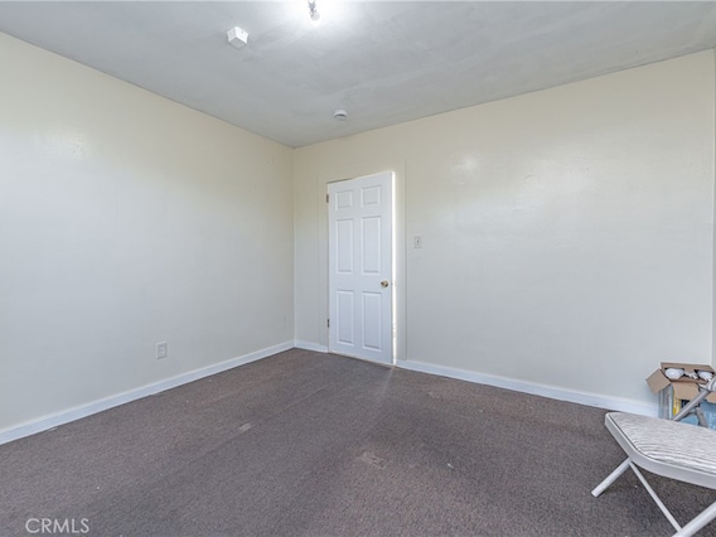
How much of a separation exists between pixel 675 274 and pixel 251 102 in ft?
11.9

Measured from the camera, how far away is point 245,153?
3.73 metres

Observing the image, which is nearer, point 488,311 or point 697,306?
point 697,306

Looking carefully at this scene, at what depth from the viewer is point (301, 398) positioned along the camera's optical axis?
2843 mm

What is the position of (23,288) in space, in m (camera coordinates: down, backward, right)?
(0.13, -2.13, -2.21)

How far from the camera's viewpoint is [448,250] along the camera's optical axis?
342 centimetres

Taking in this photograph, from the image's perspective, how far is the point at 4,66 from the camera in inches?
80.4

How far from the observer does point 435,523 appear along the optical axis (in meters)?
1.55

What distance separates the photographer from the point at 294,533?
146 cm

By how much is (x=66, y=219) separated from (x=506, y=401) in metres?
3.64

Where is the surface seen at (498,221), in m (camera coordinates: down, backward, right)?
(-0.43, -3.18, 1.27)

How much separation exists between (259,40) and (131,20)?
0.74 metres

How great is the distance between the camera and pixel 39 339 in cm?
221

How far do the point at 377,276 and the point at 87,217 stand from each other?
8.72 ft

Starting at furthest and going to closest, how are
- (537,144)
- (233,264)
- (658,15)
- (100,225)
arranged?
(233,264) > (537,144) > (100,225) > (658,15)

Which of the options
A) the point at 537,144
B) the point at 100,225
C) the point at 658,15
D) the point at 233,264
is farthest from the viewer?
the point at 233,264

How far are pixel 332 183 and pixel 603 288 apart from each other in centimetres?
286

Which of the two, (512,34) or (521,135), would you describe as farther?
(521,135)

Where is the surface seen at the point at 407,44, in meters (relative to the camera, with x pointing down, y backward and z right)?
(-1.49, -2.29, 0.32)

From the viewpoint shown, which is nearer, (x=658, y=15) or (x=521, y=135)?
(x=658, y=15)

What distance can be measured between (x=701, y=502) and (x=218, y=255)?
375cm

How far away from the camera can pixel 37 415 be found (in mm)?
2202

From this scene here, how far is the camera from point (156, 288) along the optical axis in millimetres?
2892
